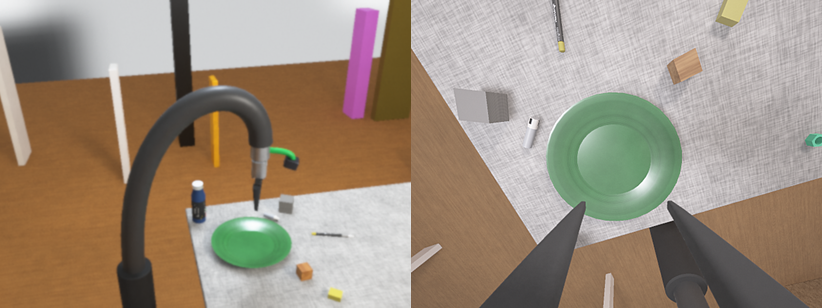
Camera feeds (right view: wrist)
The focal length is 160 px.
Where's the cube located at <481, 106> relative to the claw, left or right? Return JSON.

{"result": "left"}

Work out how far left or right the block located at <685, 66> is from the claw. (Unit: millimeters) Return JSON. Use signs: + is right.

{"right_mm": 83}

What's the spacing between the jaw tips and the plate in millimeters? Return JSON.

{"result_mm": 147}

